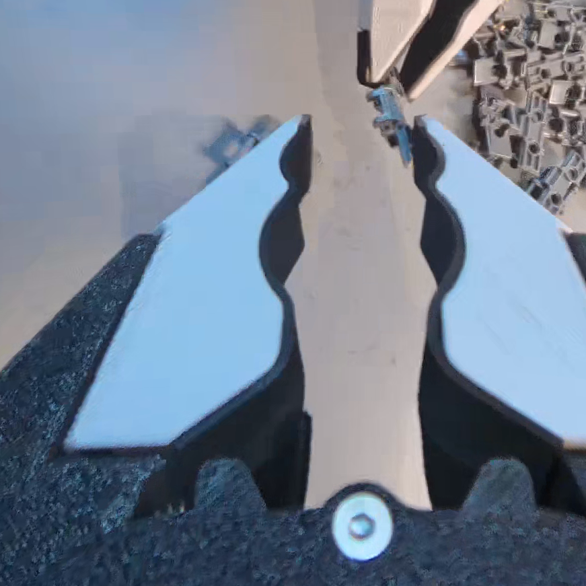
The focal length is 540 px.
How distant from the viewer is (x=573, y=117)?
223mm

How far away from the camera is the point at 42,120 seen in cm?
17.4

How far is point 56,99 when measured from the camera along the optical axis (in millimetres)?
175

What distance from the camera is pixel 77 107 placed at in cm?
17.7

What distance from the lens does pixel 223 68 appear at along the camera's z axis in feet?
0.618

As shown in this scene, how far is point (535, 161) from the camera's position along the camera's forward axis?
21.2 centimetres
